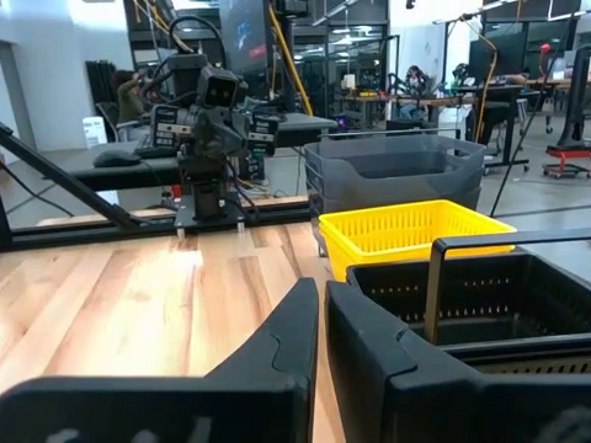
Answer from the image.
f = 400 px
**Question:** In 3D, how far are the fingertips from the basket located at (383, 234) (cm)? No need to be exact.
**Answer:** 34 centimeters

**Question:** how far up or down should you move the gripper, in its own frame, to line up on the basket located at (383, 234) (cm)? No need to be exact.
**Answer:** down 11 centimeters

